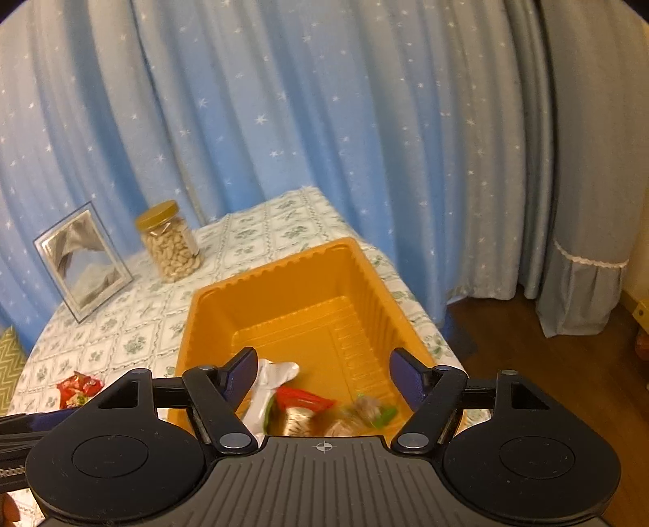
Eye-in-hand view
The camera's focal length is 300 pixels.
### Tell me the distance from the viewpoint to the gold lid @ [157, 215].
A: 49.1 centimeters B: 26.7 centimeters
A

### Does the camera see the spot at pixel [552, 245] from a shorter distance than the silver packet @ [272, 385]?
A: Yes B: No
B

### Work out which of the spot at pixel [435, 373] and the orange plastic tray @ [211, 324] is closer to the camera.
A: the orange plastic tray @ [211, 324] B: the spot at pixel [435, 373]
B

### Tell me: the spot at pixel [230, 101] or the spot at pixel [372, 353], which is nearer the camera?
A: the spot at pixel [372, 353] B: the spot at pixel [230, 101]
A

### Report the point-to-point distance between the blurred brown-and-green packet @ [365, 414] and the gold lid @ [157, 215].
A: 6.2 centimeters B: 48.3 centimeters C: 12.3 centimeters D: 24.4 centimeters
B

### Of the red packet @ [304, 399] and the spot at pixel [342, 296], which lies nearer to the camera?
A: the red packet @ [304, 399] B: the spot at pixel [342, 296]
A

